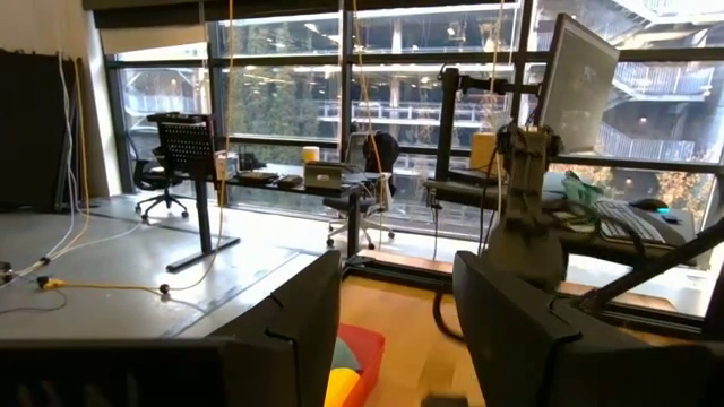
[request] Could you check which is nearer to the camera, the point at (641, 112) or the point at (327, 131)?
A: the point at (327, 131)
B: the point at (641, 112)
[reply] B
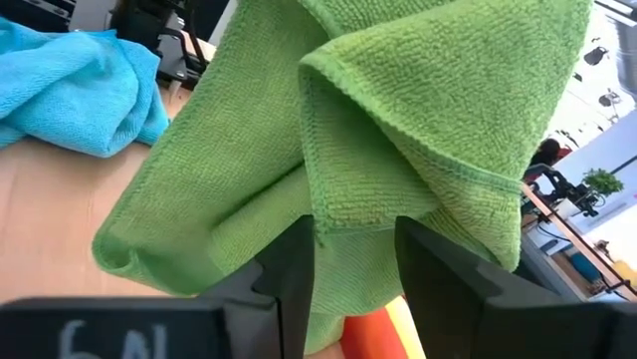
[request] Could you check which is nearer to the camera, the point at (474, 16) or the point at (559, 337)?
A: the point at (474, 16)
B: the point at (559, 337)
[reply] B
